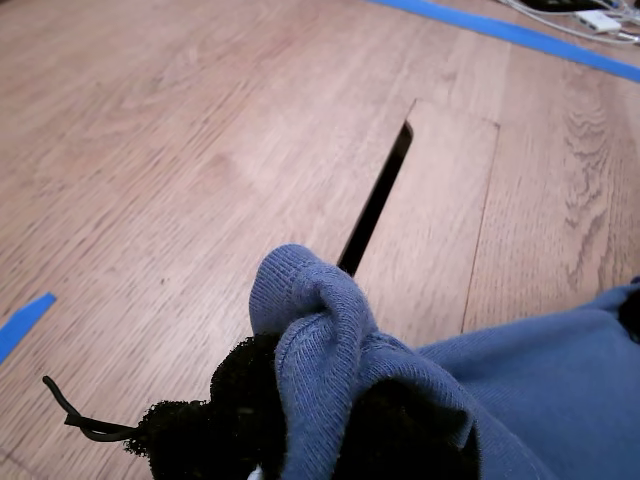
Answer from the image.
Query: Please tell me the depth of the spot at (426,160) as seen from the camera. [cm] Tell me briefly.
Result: Around 29.4 cm.
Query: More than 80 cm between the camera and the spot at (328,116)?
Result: nope
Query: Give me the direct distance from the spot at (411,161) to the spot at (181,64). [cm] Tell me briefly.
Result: Around 24.7 cm, point to point.
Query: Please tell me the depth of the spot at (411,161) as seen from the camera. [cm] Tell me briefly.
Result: 29.2 cm from the camera.
